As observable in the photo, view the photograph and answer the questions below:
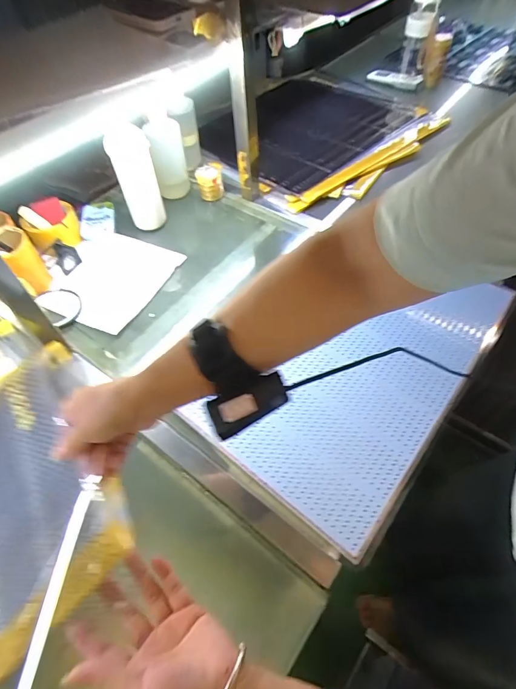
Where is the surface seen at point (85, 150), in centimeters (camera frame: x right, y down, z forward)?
(-28.5, -31.9, 62.3)

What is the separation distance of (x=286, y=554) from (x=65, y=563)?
0.230 metres

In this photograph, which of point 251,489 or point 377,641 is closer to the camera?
point 251,489

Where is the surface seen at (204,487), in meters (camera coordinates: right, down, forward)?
(-0.067, 0.178, 0.472)

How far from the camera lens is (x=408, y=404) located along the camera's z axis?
0.528 m

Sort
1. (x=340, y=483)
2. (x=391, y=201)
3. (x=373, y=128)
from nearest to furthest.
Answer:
(x=391, y=201) < (x=340, y=483) < (x=373, y=128)

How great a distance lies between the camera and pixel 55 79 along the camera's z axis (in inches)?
27.31

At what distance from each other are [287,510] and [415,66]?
1.379 meters

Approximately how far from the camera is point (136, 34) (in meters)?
0.547

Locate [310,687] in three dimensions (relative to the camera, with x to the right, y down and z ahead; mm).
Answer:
(38, 249, 275)

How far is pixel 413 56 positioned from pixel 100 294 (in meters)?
1.234

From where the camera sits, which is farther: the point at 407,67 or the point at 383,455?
the point at 407,67

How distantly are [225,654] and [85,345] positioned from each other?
0.472 m

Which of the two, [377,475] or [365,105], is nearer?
[377,475]

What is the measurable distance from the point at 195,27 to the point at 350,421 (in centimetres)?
63.5

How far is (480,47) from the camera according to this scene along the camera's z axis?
1402 mm

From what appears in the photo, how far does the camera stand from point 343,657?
2.618 feet

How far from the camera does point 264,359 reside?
324 millimetres

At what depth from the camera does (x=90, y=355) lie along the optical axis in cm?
60.3

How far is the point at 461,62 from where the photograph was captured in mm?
1293

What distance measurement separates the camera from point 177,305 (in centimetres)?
65.5

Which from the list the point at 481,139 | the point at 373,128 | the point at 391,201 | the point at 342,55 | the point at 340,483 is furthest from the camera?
the point at 342,55

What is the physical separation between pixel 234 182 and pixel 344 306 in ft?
2.257
